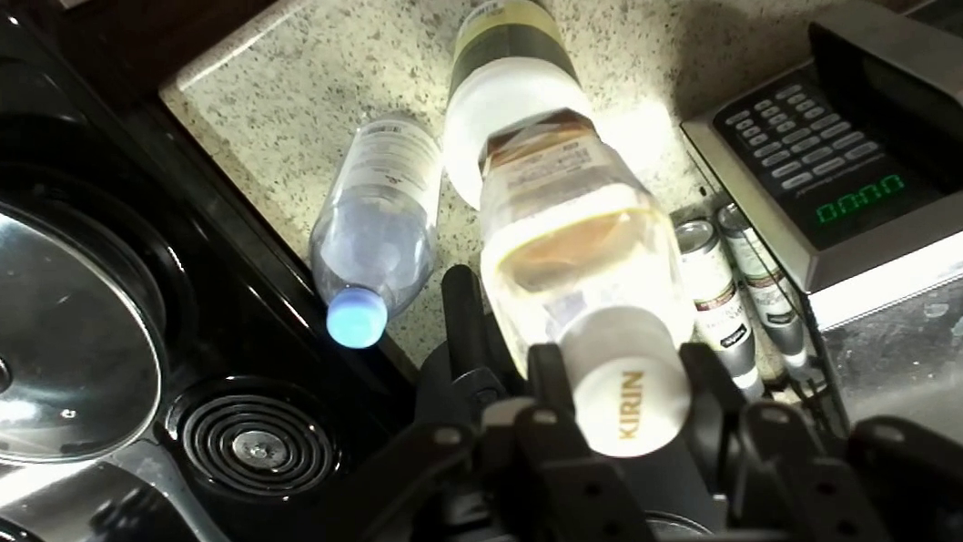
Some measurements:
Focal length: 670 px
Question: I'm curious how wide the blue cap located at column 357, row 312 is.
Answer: The blue cap located at column 357, row 312: about 3.2 centimeters.

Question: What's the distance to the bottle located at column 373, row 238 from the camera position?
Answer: The depth is 39.3 centimeters.

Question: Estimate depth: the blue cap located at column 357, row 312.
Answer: The blue cap located at column 357, row 312 sits about 36.0 centimeters away.

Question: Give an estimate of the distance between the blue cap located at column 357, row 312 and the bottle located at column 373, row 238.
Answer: Estimated: 5.5 centimeters.

